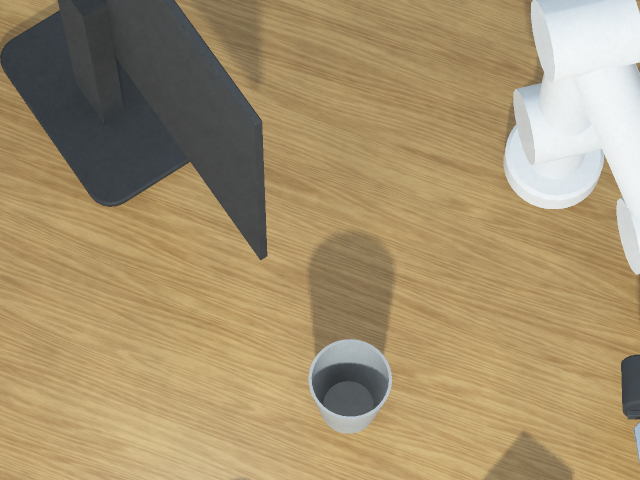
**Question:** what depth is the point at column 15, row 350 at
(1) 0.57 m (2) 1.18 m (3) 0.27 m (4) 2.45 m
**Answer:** 4

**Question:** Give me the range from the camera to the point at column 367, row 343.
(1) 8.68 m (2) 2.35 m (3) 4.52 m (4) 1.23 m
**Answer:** 2

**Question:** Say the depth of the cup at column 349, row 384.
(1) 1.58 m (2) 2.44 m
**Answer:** 2

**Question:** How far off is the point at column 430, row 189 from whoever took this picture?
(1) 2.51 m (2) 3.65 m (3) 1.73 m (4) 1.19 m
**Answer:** 1

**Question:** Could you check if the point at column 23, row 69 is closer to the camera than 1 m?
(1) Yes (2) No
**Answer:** 2

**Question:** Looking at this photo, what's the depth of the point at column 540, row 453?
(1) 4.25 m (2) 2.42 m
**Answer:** 2

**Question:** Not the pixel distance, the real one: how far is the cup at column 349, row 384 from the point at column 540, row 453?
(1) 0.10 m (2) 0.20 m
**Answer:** 2

